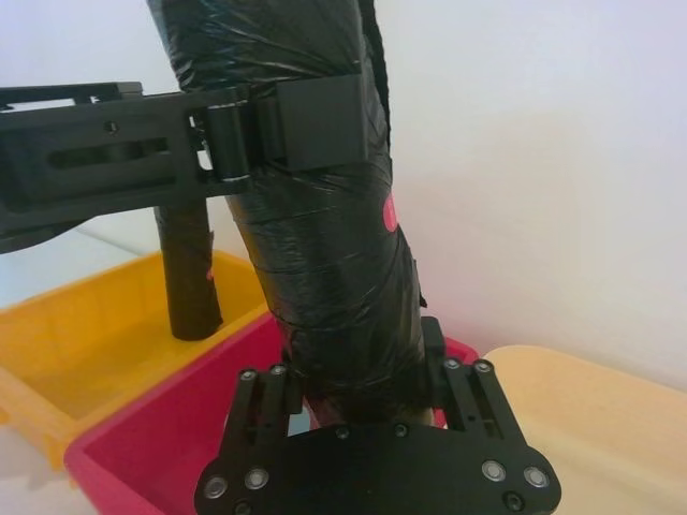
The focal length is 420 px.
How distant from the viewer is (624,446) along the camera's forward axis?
33.3cm

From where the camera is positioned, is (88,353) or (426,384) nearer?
(426,384)

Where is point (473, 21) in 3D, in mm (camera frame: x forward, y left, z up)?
(305, -93, 172)

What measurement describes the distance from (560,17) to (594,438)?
1.053 feet

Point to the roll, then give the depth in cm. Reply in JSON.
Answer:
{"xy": [323, 247], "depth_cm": 11.5}

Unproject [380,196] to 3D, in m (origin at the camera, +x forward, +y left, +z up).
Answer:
(0.116, -0.010, 0.017)

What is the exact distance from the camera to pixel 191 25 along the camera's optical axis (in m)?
0.092

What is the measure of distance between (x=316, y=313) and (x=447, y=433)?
0.163ft

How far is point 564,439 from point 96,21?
0.667m

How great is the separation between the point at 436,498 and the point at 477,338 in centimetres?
32.4

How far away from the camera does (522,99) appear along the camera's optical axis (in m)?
0.309

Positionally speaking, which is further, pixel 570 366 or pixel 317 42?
pixel 570 366

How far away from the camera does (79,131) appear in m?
0.088

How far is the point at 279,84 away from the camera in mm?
94

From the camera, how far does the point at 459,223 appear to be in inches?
14.62

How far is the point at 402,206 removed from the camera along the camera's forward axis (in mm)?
394

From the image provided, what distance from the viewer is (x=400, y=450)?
0.110 m

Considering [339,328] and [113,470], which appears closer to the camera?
[339,328]
